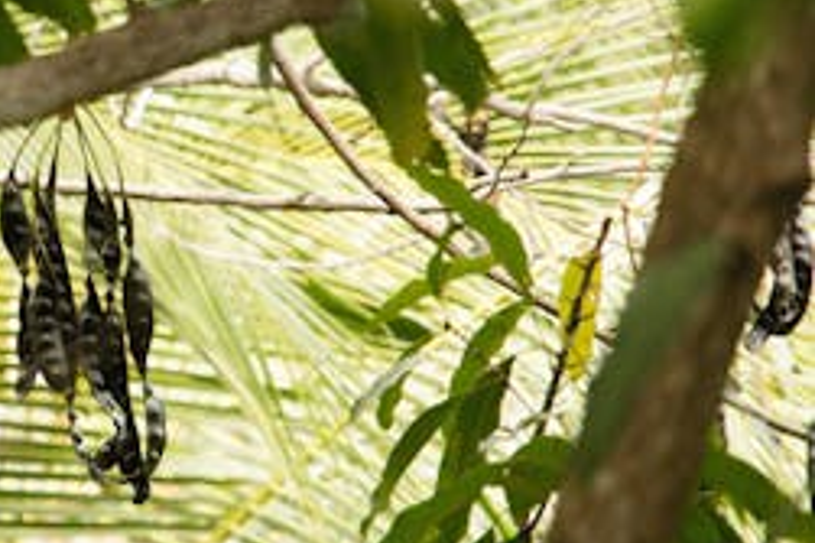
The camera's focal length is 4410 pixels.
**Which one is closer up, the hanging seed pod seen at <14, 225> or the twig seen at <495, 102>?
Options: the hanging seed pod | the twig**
the hanging seed pod

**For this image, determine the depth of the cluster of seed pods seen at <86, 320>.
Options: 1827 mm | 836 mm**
1827 mm

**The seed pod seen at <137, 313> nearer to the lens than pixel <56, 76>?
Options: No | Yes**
No

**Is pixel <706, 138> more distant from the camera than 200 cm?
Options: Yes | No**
No

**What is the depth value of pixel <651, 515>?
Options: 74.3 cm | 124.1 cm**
124.1 cm

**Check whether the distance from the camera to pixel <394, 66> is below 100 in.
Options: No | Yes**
Yes

